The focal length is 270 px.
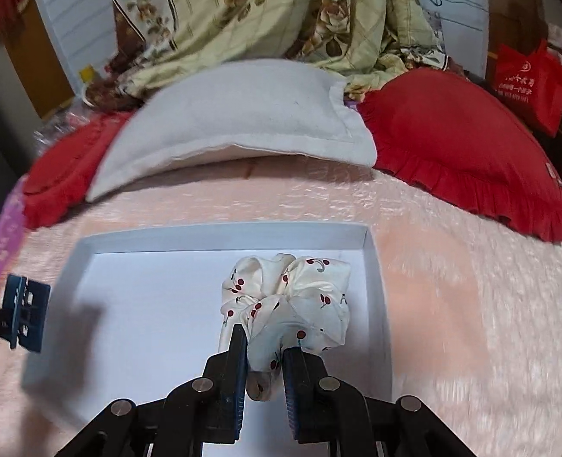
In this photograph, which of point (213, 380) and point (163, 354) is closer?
point (213, 380)

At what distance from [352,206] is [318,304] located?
0.601 feet

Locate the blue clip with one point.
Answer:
(26,312)

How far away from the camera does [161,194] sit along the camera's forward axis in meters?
0.34

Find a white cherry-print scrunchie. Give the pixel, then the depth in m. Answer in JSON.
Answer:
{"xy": [299, 296], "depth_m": 0.117}

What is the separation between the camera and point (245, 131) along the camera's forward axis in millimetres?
282

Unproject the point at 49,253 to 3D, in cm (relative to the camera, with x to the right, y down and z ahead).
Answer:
(-36.7, 2.6, 30.6)

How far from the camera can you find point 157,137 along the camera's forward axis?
314 millimetres

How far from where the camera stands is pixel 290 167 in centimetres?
33.9

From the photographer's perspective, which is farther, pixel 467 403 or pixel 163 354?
pixel 163 354

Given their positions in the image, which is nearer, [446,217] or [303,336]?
[303,336]

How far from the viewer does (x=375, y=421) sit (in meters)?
0.06

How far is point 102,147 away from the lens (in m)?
0.38

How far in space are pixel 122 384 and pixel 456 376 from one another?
278 mm

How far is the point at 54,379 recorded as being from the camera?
169mm

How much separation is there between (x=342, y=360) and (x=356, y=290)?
61mm

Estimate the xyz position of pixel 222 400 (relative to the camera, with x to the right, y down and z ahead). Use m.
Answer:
(-0.017, 0.051, 0.065)

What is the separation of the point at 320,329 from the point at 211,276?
15.4cm

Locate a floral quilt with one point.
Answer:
[277,6]

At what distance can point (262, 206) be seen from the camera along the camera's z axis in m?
0.30
